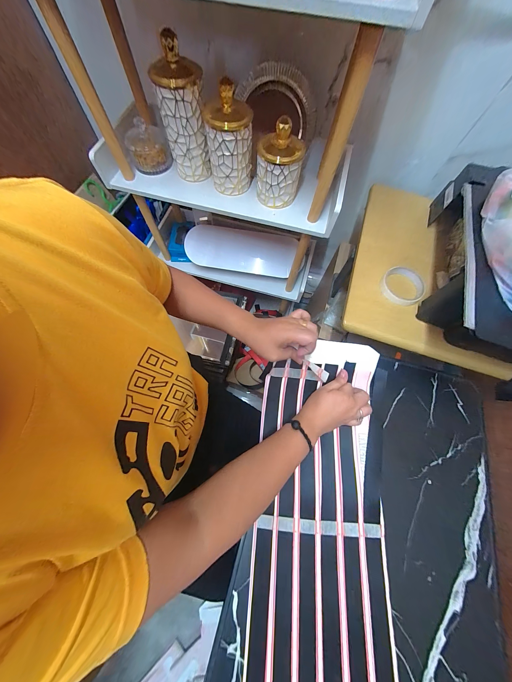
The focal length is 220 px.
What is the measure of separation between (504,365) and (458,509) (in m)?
0.29

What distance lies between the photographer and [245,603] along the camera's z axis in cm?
32.6

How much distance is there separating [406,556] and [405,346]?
0.35 meters

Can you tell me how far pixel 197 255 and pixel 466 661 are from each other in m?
1.04

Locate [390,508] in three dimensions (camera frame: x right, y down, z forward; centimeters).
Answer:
(22.6, 28.2, 37.9)

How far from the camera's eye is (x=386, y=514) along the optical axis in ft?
1.23

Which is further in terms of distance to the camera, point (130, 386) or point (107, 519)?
point (130, 386)

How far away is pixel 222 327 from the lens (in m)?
0.38

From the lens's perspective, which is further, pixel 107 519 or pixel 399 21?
pixel 399 21

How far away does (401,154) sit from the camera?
0.65 meters

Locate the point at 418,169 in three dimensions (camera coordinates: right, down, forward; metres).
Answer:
(0.479, -0.512, 0.659)

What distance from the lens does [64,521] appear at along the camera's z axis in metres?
0.16

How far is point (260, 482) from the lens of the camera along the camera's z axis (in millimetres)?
320

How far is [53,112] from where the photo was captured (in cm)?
79.0

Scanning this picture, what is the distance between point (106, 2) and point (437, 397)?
3.406 ft

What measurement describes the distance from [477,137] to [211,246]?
77.7cm

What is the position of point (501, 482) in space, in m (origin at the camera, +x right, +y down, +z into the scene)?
(0.546, 0.313, 0.502)

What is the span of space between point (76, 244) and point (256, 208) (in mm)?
484

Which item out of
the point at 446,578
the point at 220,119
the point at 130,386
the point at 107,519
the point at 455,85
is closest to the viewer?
the point at 107,519

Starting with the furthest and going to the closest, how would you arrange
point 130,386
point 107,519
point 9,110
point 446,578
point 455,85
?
point 9,110, point 455,85, point 446,578, point 130,386, point 107,519

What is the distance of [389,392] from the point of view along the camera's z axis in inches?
17.67

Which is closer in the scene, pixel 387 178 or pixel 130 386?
pixel 130 386

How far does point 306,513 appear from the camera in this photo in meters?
0.37
